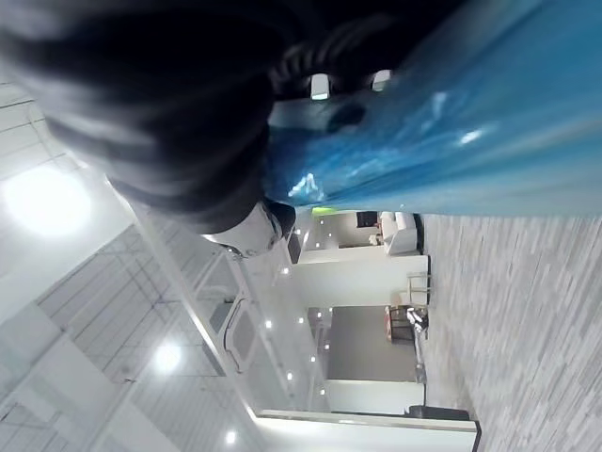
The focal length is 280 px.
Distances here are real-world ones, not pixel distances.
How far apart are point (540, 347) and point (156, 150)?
210.1 cm

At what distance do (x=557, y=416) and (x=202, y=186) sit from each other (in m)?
2.09

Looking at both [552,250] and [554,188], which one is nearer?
[554,188]

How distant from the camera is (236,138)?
0.189 feet

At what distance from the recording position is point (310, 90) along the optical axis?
2.61 inches

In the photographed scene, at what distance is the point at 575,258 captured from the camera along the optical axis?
1.22 m

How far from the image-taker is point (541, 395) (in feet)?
5.01

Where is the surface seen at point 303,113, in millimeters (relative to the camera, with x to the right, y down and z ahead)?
(3, -30, 71)

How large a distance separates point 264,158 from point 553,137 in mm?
56

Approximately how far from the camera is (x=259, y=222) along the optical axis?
93mm

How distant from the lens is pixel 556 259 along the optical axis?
1.35m

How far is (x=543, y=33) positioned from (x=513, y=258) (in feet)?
7.17

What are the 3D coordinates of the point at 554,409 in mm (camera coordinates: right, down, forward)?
(1325, 888, 1413)

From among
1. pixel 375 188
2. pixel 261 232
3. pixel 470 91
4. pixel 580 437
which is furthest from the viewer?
pixel 580 437

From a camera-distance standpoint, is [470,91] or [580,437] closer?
[470,91]

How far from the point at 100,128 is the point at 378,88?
0.176 feet

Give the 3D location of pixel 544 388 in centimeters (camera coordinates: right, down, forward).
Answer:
(134.3, 82.6, 150.3)

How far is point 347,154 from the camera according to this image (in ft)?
0.21

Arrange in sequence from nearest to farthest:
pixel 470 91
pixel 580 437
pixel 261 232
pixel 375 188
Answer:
pixel 470 91, pixel 375 188, pixel 261 232, pixel 580 437

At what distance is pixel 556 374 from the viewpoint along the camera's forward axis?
4.574 ft

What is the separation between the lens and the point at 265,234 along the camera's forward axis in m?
0.10

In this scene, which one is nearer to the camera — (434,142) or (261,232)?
(434,142)

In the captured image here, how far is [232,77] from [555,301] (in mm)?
1877
